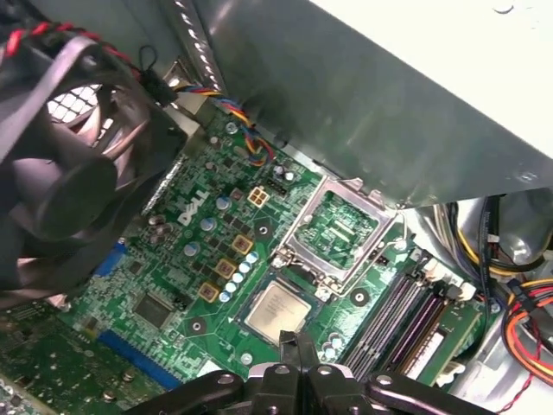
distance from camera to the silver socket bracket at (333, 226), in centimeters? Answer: around 22.2 cm
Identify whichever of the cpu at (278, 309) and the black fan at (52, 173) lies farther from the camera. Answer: the cpu
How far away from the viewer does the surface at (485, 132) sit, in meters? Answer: around 0.088 m
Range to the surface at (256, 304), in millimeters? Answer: around 216 mm
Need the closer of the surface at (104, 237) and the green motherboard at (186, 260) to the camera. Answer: the surface at (104, 237)
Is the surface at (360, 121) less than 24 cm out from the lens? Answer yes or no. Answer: yes
